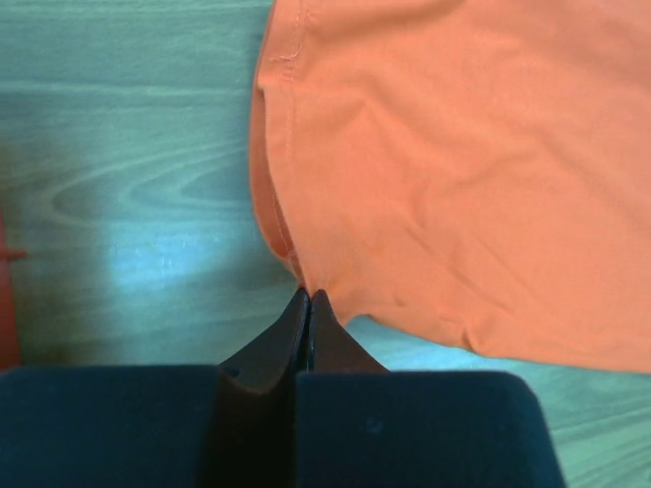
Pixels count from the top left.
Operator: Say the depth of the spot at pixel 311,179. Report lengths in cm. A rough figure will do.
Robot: 20 centimetres, roughly.
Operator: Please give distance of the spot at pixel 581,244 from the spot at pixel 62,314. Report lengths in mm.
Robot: About 278 millimetres apart.
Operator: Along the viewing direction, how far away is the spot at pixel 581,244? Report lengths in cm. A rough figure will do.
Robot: Roughly 23 centimetres from the viewpoint.
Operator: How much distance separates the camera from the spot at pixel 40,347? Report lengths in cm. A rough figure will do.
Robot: That's 18 centimetres.
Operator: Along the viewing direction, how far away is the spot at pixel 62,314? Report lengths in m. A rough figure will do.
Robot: It's 0.18 metres away.
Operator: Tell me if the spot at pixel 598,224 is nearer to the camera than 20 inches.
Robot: Yes.
